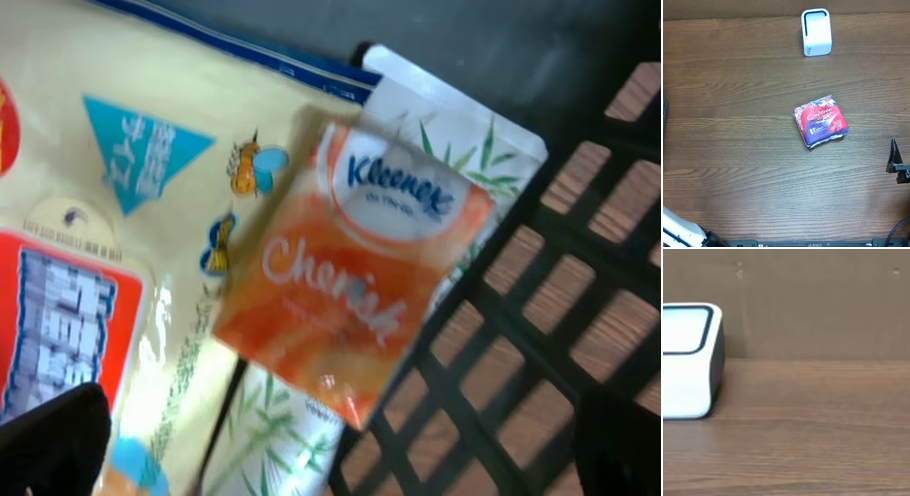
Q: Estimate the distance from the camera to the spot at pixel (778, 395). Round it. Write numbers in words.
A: fifty-five centimetres
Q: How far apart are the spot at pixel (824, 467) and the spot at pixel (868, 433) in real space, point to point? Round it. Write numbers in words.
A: seven centimetres
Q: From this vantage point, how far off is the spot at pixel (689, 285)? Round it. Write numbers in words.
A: sixty-four centimetres
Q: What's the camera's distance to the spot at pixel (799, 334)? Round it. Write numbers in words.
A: sixty-four centimetres
